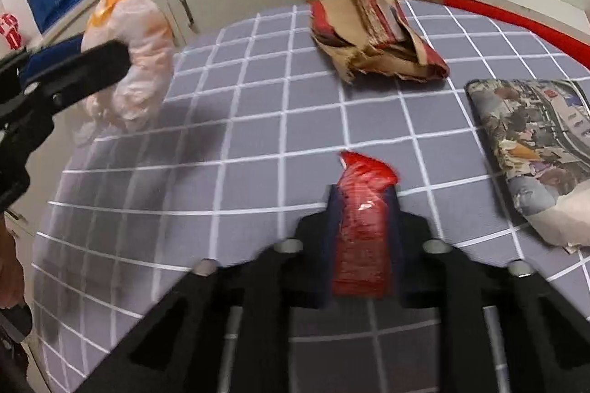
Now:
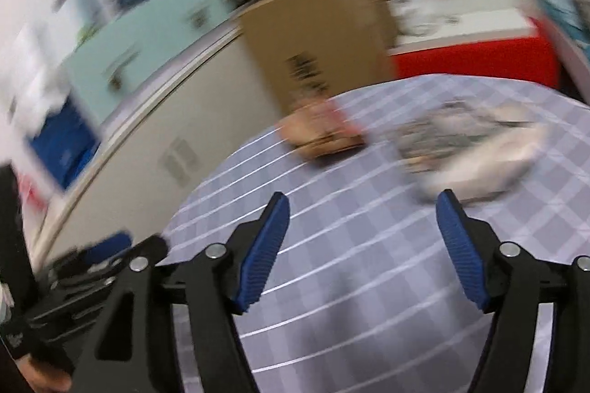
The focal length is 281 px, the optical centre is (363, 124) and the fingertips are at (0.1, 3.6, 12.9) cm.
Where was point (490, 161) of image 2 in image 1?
out of view
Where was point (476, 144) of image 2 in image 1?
out of view
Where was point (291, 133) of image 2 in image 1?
[330, 22]
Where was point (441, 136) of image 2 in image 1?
[550, 124]
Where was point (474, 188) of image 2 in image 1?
[584, 237]
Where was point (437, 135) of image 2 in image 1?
[545, 120]
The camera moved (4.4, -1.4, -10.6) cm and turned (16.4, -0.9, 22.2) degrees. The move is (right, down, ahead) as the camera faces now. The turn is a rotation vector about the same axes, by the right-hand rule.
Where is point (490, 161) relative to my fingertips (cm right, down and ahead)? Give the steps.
Same point in image 1: out of view, so can't triangulate
Depth ~ 17.8 cm
Right of the camera ~ 8.7 cm
Down from the camera ~ 2.6 cm
From the fingertips = (right, down, depth) - fingertips = (8.7, 2.6, 17.8) - (0.1, 3.6, 12.9) = (8.6, -1.0, 4.9) cm
Would the fingertips close on that exact spot? no
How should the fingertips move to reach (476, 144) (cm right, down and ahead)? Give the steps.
Same point in image 1: out of view, so can't triangulate
Depth ~ 20.0 cm
Right of the camera ~ 8.5 cm
Down from the camera ~ 1.6 cm
From the fingertips = (right, down, depth) - fingertips = (8.5, 1.6, 20.0) - (0.1, 3.6, 12.9) = (8.4, -2.0, 7.1) cm
Would the fingertips close on that exact spot? no
